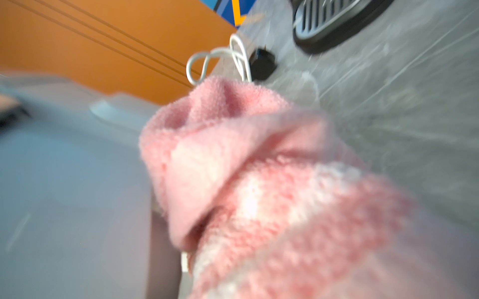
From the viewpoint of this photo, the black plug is 29cm away.
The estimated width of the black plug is 4cm.
